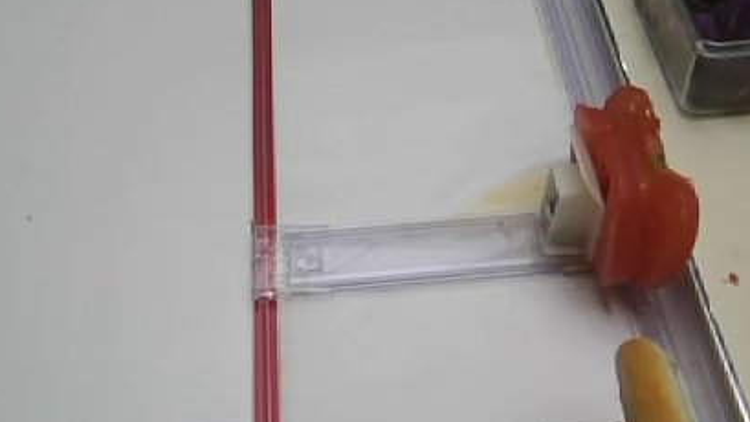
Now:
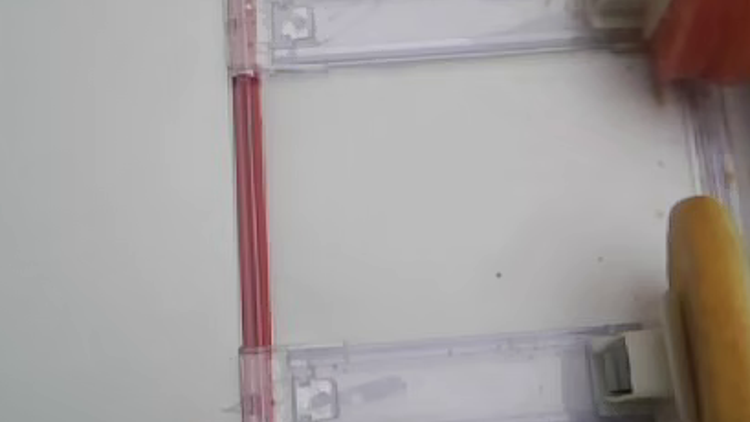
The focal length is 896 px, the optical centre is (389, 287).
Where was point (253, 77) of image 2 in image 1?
[272, 299]
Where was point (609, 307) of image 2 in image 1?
out of view
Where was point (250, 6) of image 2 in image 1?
[271, 248]
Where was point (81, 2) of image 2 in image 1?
[136, 250]
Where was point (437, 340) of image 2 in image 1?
out of view
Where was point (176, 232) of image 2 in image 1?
[201, 420]
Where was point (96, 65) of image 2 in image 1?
[143, 294]
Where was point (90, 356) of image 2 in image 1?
out of view
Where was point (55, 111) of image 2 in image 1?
[107, 328]
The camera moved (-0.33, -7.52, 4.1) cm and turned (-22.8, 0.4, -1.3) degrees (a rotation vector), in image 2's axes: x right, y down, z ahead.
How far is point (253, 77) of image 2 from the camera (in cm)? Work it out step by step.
Same point in image 1: (272, 299)
Lens distortion: small
With the camera's turn undone = (272, 299) rotated by (22.8, -0.4, 1.3) degrees = (260, -79)
Disparity in y = -79 - 77 = -156 px
Pixels from centre = -79 - 287 = -366 px
Depth = (focal length · move down - pixels from centre · move ahead) / disparity = (896 · (-7.52) - (-366) · 4.1) / (-156) = (-6737.92 - (-1500.6)) / (-156) = -5237.32 / (-156) = 33.6 cm
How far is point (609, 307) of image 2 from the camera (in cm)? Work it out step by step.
Same point in image 1: out of view, so can't triangulate
Estimated depth ≈ 31.6 cm
